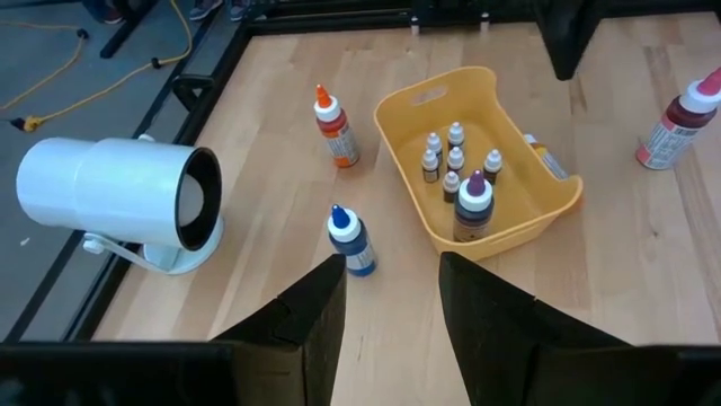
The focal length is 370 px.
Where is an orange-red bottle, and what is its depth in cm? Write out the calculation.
Pixel: (334, 125)
Edge pixels: (321, 130), (347, 120)
Size in pixels = √((347 - 321)² + (130 - 120)²) = 28 px
Real size ≈ 3.2 cm
Distance from the camera = focal length · real size / size in pixels = 370 · 3.2 / 28 = 42.3 cm
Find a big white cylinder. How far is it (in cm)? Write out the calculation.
Pixel: (108, 186)
Edge pixels: (112, 236), (124, 139)
Size in pixels = √((124 - 112)² + (236 - 139)²) = 98 px
Real size ≈ 9.4 cm
Distance from the camera = focal length · real size / size in pixels = 370 · 9.4 / 98 = 35.5 cm
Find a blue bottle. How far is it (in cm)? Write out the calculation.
Pixel: (346, 227)
Edge pixels: (335, 249), (366, 231)
Size in pixels = √((366 - 335)² + (249 - 231)²) = 36 px
Real size ≈ 3.3 cm
Distance from the camera = focal length · real size / size in pixels = 370 · 3.3 / 36 = 33.9 cm
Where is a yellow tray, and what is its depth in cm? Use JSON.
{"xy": [452, 97], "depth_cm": 41.8}
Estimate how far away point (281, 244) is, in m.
0.434
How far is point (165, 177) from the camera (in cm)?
32.8
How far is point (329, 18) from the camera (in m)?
0.639
